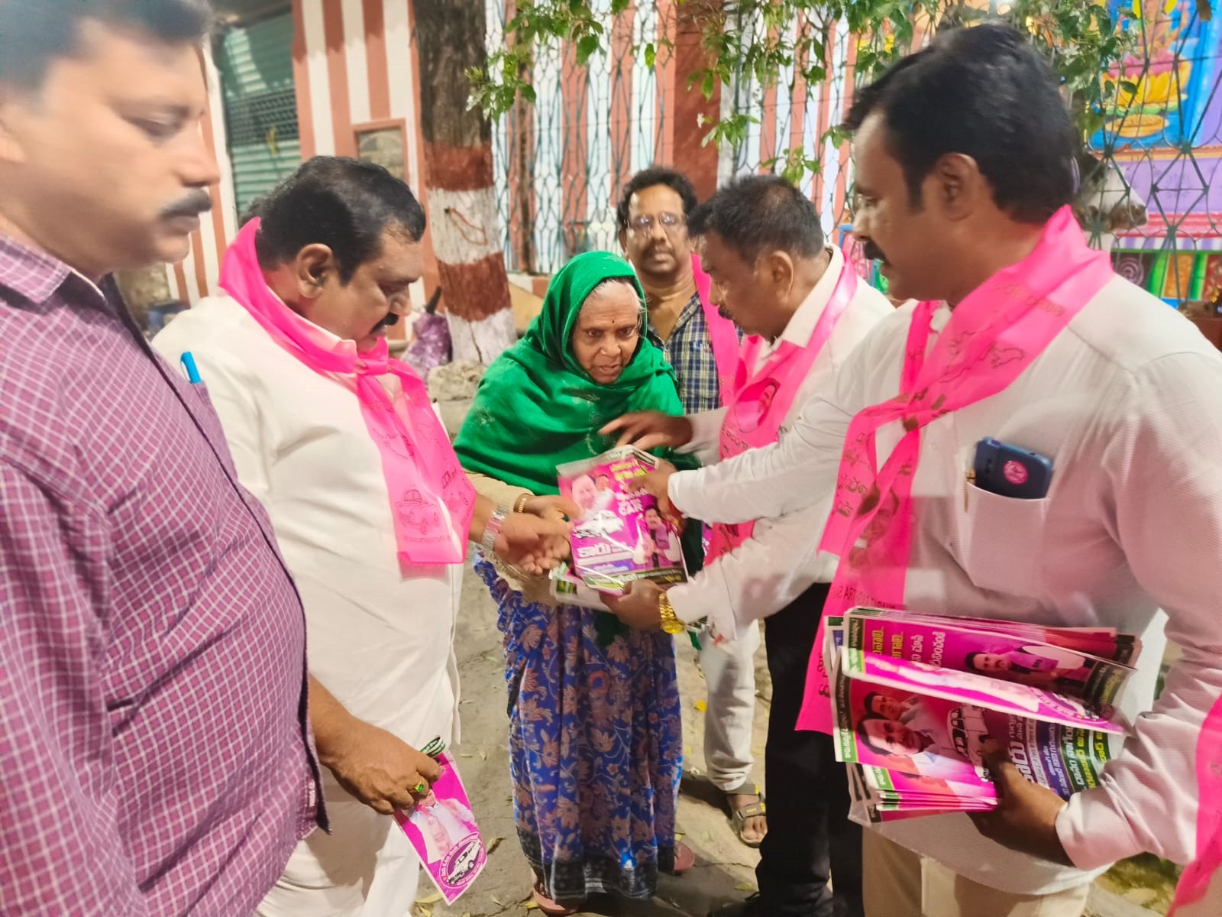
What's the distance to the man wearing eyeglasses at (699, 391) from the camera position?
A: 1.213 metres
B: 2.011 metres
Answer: B
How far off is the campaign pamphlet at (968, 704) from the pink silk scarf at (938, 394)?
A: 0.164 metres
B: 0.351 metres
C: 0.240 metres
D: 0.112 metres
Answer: B
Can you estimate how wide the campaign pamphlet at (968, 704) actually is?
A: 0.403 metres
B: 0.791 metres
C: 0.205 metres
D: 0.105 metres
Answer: C
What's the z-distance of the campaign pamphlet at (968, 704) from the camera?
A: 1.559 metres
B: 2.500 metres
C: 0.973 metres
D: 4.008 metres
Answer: C
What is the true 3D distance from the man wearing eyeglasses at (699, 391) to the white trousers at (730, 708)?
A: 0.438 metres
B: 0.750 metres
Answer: B
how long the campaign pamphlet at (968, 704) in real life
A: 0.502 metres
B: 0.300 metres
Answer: B
